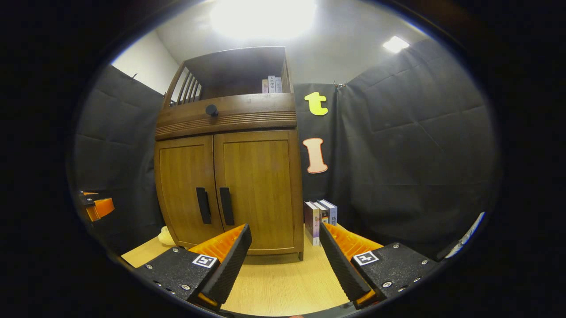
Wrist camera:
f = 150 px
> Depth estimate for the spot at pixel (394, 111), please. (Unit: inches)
24.5
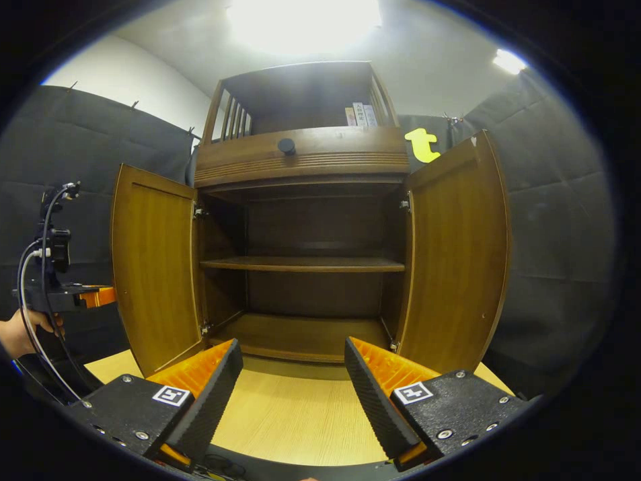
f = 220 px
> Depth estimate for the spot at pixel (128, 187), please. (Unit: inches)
11.0
